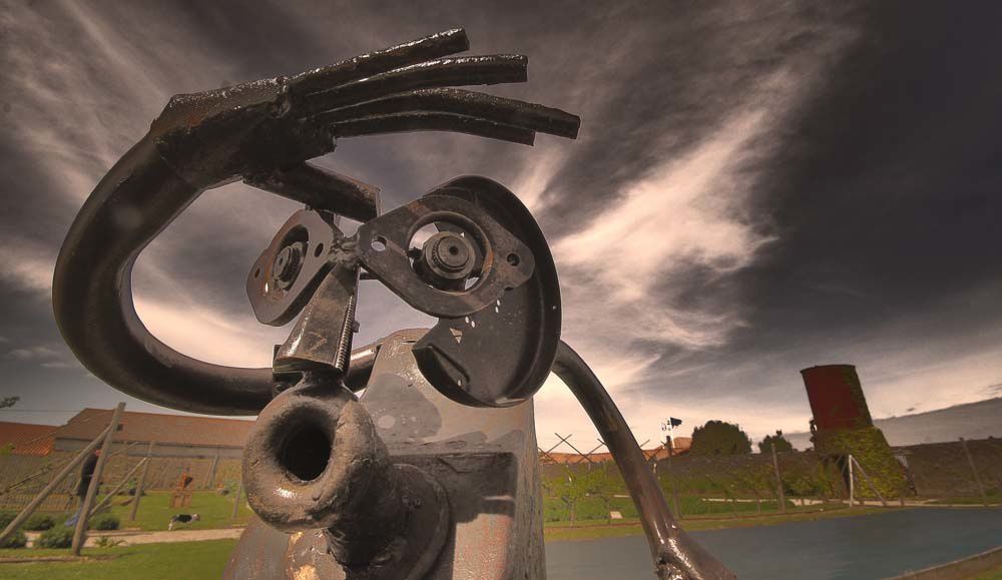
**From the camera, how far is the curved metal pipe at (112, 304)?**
65.8 centimetres

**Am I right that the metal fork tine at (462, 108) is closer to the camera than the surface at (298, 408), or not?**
nope

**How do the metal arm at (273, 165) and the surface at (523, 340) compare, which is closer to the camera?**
the metal arm at (273, 165)

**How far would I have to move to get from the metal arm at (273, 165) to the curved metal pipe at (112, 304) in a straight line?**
26.3 centimetres

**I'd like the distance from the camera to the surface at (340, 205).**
71.0 centimetres

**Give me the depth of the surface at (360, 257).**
61.9 centimetres

